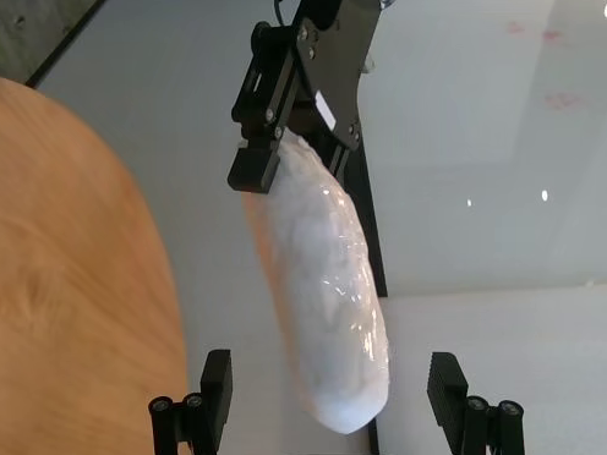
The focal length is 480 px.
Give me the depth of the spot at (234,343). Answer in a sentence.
The range from the camera to the spot at (234,343) is 789mm.
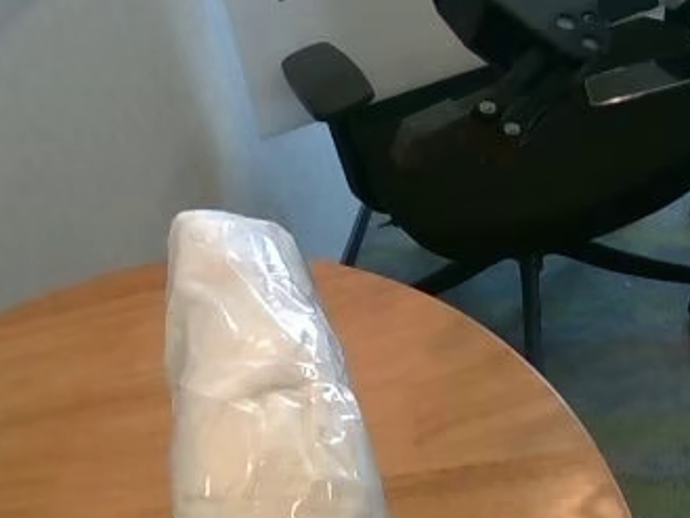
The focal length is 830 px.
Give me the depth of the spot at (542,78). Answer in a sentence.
The range from the camera to the spot at (542,78) is 278mm.
